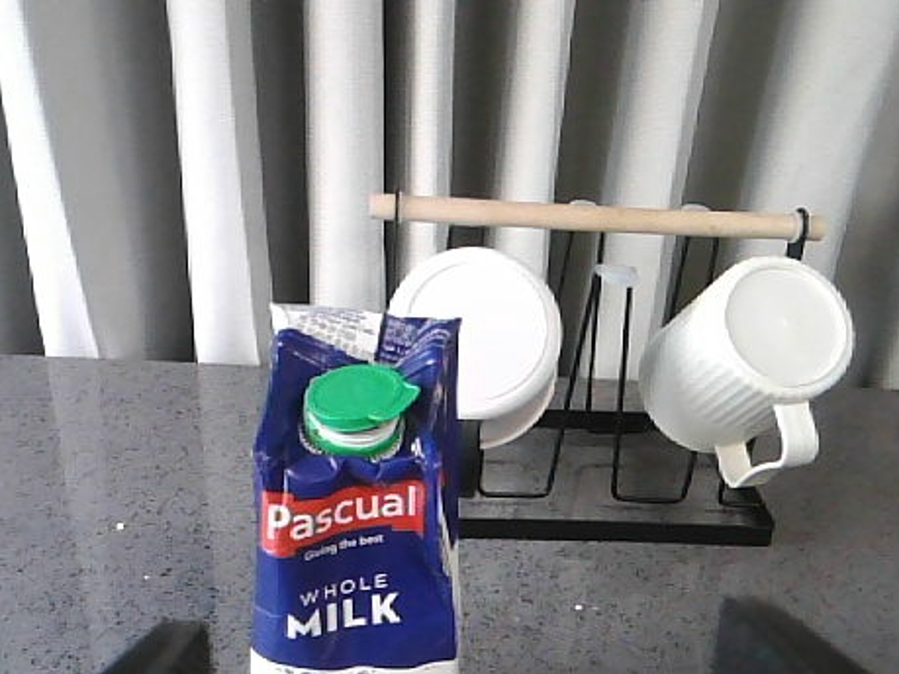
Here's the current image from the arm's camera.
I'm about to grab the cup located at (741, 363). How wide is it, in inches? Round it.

approximately 4 inches

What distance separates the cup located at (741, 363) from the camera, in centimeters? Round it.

approximately 46 centimeters

